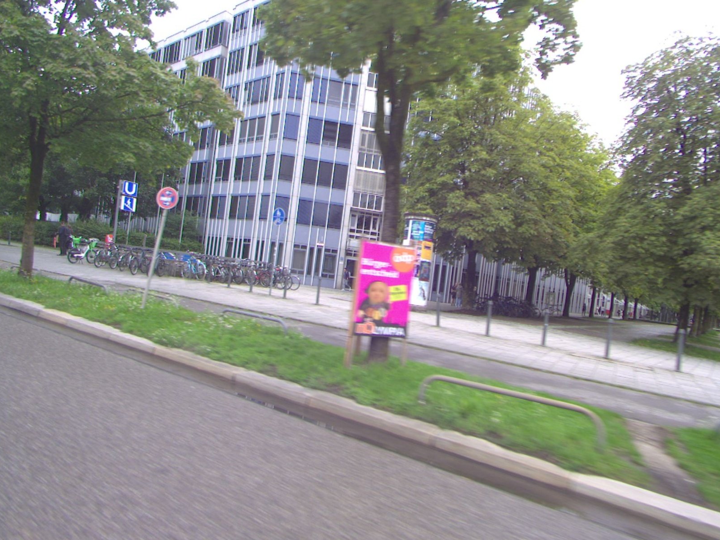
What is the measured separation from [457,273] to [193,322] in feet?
102

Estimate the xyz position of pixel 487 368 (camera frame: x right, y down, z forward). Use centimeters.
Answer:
(223, 166, 759)

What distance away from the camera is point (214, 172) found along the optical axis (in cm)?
4097

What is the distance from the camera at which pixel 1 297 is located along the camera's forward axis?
1000cm

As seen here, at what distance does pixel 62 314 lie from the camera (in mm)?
8632

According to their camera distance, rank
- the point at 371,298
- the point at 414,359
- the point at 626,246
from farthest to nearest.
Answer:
the point at 626,246
the point at 414,359
the point at 371,298

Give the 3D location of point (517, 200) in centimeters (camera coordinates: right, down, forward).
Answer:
(755, -318, 2085)

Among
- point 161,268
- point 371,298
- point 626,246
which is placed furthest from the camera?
point 161,268

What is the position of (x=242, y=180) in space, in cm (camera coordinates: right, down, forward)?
(-977, -714, 3804)

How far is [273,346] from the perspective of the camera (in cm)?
720

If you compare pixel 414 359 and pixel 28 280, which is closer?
pixel 414 359

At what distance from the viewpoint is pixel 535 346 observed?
10708mm

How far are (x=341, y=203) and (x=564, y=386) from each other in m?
29.8

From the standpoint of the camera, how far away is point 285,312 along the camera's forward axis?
1222 centimetres

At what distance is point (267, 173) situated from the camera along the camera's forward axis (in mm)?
35873

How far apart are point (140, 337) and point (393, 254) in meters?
4.34

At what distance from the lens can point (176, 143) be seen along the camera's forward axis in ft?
46.6

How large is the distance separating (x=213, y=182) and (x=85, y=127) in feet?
96.3

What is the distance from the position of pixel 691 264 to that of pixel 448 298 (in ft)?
66.3

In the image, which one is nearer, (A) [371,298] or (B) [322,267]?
(A) [371,298]

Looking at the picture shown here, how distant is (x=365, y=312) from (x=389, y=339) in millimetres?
561

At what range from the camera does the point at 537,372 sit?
25.2ft

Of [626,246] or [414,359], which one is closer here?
[414,359]
